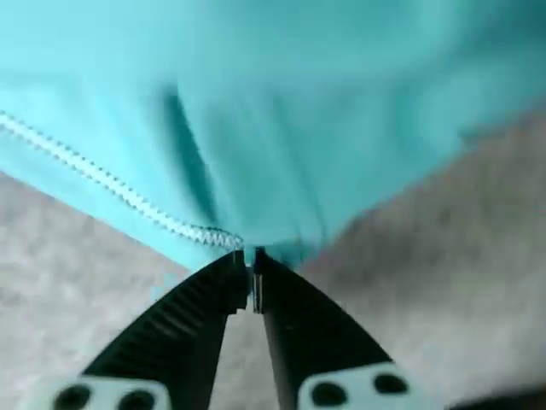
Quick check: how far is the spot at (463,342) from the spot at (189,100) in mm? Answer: 148 mm
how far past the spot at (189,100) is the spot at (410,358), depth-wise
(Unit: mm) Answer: 61 mm
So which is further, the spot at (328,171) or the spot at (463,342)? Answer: the spot at (463,342)
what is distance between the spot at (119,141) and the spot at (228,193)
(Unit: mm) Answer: 36 mm
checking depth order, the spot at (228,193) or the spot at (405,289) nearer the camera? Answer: the spot at (228,193)
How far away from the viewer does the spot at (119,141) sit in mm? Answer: 117 mm
